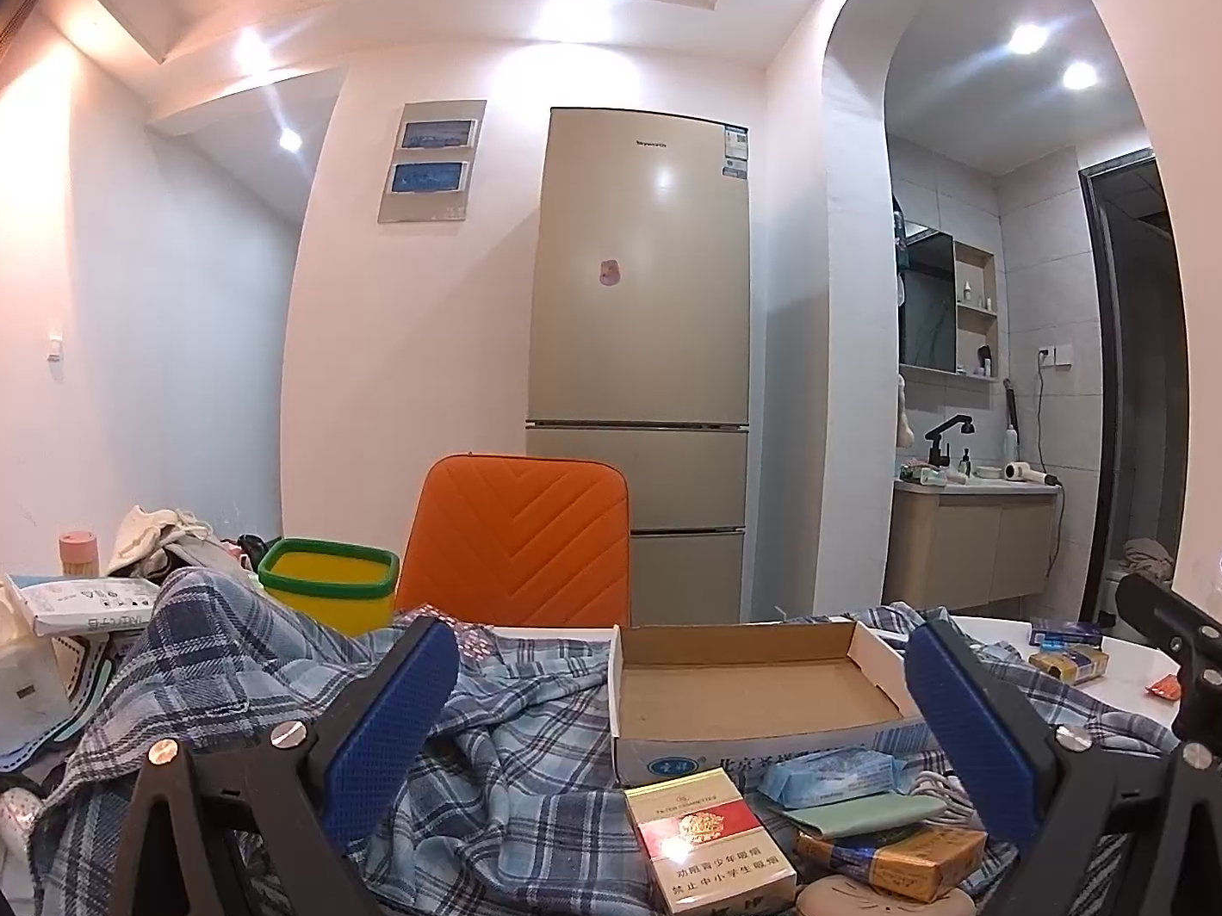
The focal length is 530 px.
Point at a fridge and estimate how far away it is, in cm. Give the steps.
Position in the image: (637, 357)
Endpoints: (528, 361), (750, 370)
Size in the image = sqrt((750 - 528)^2 + (370 - 361)^2) = 222 px
True size: about 52.3 cm
Depth = focal length * true size / size in the image = 530 * 52.3 / 222 = 124.9 cm
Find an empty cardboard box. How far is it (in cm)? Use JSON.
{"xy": [751, 691], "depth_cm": 43.1}
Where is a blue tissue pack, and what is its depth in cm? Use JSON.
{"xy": [830, 776], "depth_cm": 26.6}
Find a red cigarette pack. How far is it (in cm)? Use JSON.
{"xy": [705, 850], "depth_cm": 19.2}
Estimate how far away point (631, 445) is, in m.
1.207
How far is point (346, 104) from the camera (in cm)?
136.9
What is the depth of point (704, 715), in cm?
38.8
